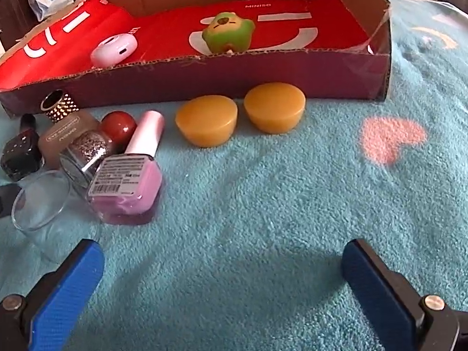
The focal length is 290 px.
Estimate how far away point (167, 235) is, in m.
0.136
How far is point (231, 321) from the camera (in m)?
0.102
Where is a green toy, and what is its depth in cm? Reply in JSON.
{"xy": [227, 34], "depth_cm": 22.5}
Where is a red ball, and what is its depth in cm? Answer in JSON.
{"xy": [117, 125], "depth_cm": 17.6}
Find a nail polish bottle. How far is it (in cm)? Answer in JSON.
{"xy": [73, 121], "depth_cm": 19.5}
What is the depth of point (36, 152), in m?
0.189
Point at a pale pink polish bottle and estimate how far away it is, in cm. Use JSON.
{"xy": [122, 192], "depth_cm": 13.5}
